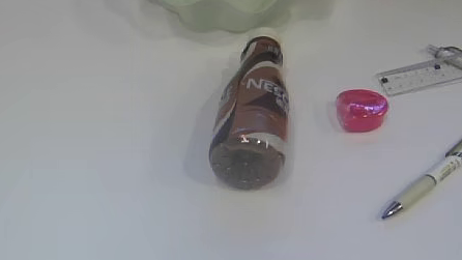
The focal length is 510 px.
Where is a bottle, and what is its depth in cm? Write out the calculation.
Pixel: (247, 152)
Endpoints: (220, 108), (287, 116)
Size in pixels = sqrt((287 - 220)**2 + (116 - 108)**2) = 67 px
Actual size ~ 5.2 cm
Distance = focal length * actual size / size in pixels = 510 * 5.2 / 67 = 39.6 cm
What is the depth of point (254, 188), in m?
0.41
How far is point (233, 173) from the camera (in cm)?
39.9
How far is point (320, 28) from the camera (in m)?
0.53
